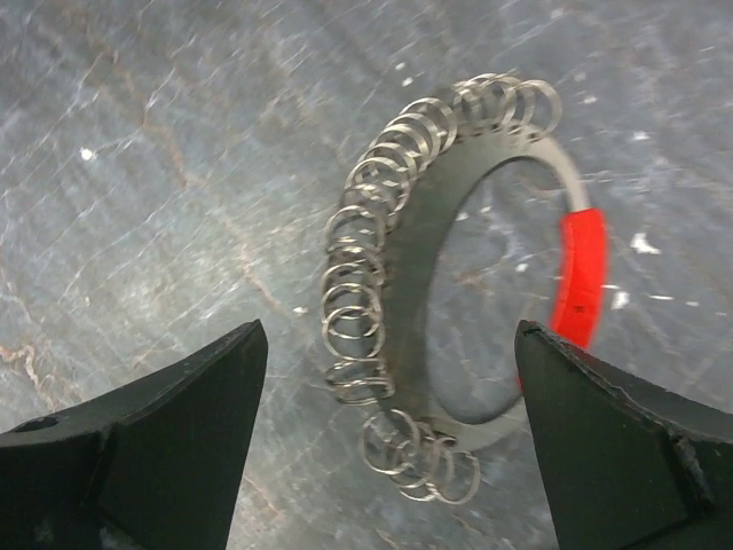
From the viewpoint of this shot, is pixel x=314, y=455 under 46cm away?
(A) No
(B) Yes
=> (B) Yes
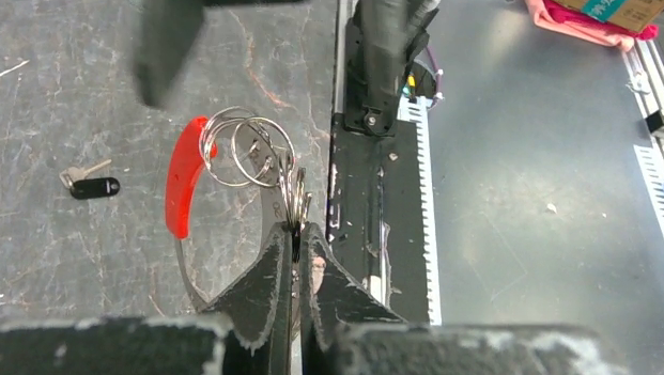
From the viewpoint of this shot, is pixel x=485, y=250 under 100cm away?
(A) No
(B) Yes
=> (B) Yes
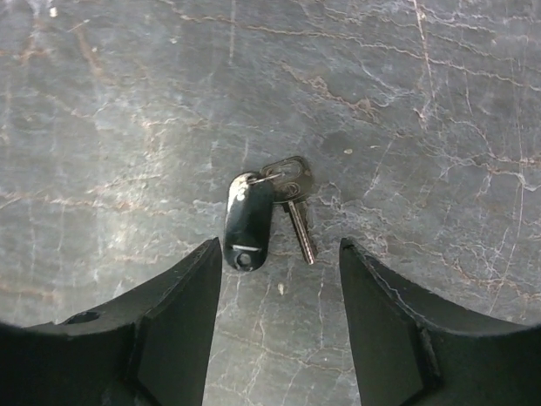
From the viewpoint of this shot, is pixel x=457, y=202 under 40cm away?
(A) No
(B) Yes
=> (B) Yes
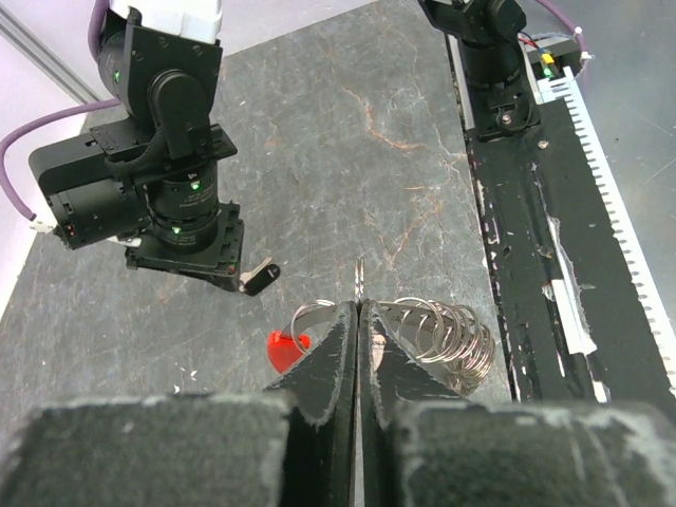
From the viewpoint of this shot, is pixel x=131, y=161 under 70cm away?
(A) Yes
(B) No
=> (A) Yes
